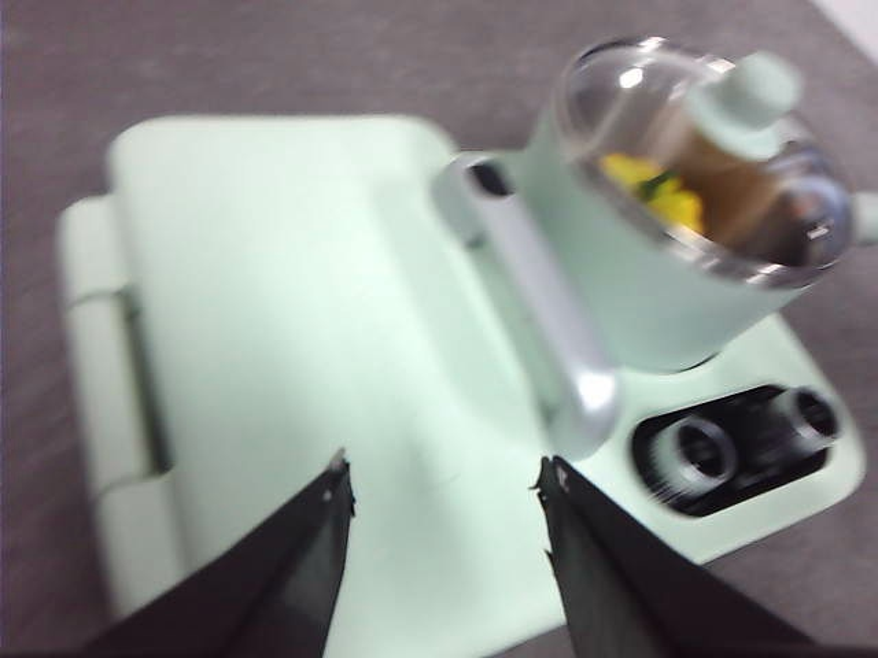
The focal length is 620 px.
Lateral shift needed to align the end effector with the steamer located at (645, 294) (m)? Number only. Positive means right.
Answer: 0.088
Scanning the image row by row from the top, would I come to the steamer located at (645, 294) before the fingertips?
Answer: yes
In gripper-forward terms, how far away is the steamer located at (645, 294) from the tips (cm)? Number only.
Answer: 16.8
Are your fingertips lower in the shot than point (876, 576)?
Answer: no
